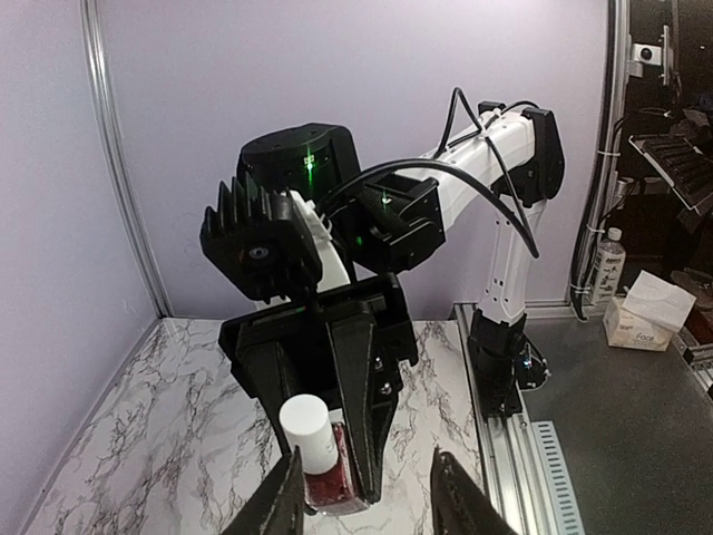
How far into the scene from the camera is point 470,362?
0.662 m

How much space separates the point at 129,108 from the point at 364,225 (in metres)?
0.697

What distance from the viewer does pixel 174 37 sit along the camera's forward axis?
56.7 cm

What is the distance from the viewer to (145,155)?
696 millimetres

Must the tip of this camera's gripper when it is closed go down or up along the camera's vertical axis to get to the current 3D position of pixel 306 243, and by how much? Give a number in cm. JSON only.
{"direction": "up", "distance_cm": 6.5}

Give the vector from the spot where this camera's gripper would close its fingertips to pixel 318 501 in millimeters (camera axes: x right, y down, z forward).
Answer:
(-18, 32, 31)

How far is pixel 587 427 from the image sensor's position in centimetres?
51.0

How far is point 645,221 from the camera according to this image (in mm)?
1075

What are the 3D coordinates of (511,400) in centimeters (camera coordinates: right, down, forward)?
(24.9, 21.0, 57.4)

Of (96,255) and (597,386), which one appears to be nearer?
(597,386)

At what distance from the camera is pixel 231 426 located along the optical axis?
56.9cm

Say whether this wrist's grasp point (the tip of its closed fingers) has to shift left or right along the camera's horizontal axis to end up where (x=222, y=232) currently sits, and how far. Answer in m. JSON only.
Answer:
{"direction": "left", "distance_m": 0.050}

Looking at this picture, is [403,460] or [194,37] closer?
[403,460]

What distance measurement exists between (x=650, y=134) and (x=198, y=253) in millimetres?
994

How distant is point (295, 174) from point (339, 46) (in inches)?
19.31

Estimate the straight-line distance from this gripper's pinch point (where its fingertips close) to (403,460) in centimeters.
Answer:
46.8

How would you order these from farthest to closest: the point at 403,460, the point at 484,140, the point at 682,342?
the point at 682,342
the point at 403,460
the point at 484,140

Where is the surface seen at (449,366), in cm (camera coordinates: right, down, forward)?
(15.9, 16.8, 66.8)

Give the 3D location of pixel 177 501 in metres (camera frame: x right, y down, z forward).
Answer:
(-0.275, 0.334, 0.442)

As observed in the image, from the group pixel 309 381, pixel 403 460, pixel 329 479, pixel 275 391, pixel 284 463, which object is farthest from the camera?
pixel 403 460

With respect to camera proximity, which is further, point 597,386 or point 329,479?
point 597,386

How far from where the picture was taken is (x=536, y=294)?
79.6 cm

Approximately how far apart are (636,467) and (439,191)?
1.735ft

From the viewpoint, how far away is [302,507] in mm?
87

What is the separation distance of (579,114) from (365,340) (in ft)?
2.211

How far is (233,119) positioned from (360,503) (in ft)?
2.281

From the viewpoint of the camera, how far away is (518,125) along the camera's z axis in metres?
0.359
